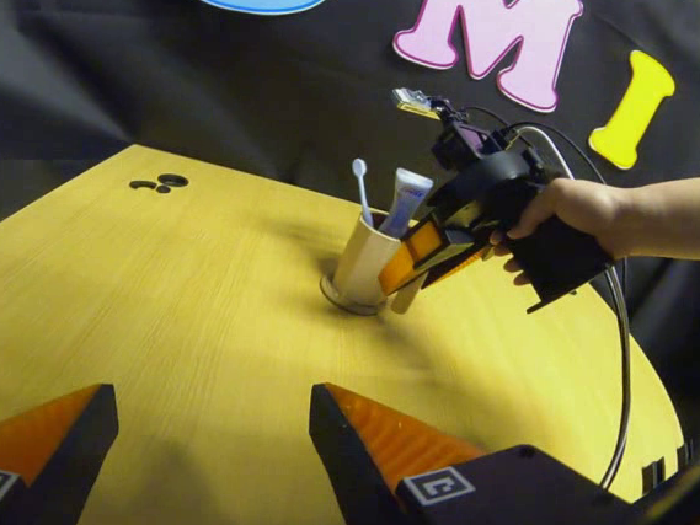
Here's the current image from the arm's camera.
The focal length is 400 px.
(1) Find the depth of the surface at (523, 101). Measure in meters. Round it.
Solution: 0.65 meters.
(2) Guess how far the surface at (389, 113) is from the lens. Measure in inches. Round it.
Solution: 26 inches.
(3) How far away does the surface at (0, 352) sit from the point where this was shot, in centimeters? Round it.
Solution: 21 centimeters.
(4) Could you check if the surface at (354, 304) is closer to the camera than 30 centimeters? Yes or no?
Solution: No.
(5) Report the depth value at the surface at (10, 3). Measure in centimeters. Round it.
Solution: 33 centimeters.
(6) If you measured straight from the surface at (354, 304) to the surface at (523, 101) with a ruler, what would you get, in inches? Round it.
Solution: 22 inches.
